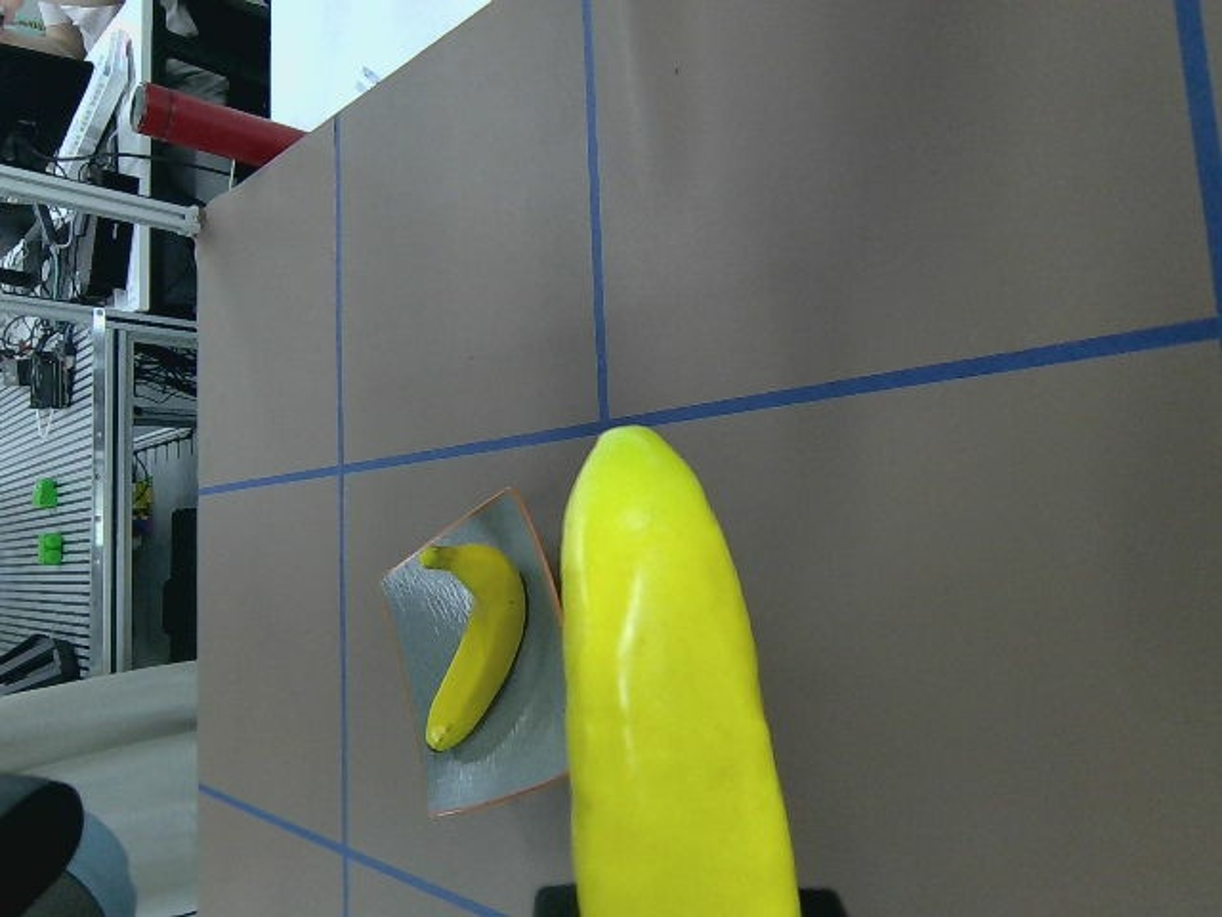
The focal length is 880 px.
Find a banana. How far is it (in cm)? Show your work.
Position in the image: (680, 830)
Edge pixels: (567, 689), (755, 666)
Span in pixels = sqrt((755 - 567)**2 + (689 - 666)**2) = 189 px
True span ~ 3.2 cm
Depth = focal length * true span / span in pixels = 880 * 3.2 / 189 = 14.9 cm
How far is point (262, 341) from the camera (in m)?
1.107
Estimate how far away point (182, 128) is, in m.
1.121
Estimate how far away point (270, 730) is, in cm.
105.7
